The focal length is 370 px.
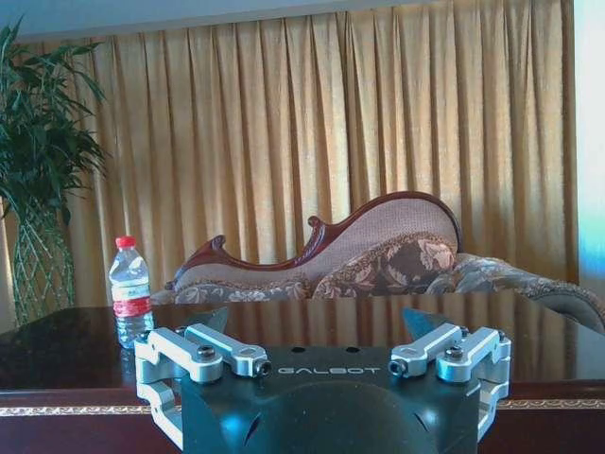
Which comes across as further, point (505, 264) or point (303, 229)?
point (303, 229)

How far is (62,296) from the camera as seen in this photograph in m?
2.17

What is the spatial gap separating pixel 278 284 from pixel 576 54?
2118mm

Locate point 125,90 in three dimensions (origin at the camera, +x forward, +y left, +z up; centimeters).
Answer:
(269.3, 126.9, 101.9)

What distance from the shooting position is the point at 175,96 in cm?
267.3

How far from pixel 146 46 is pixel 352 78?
1497 mm

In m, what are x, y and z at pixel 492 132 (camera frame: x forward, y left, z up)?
(2.561, -1.353, 0.672)

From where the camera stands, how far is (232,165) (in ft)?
8.81

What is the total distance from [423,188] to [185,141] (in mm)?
1739

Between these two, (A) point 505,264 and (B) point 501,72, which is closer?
(A) point 505,264

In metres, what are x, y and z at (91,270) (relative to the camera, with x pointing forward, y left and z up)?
(2.813, 1.586, -0.319)

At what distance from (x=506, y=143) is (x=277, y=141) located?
5.205ft

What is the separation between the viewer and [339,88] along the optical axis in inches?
100.81

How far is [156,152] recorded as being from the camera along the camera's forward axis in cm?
271.6

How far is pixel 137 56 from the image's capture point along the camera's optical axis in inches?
105.00

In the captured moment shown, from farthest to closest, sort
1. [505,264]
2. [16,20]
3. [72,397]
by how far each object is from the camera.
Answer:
1. [16,20]
2. [505,264]
3. [72,397]

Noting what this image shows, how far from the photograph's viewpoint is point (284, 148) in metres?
2.63

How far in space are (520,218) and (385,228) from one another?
1209 mm

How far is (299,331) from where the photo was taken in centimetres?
71.2

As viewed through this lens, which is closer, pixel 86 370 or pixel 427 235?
pixel 86 370

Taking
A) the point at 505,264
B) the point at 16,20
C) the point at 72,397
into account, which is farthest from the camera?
the point at 16,20

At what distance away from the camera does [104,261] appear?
2.80 m

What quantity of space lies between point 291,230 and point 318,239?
1.827ft
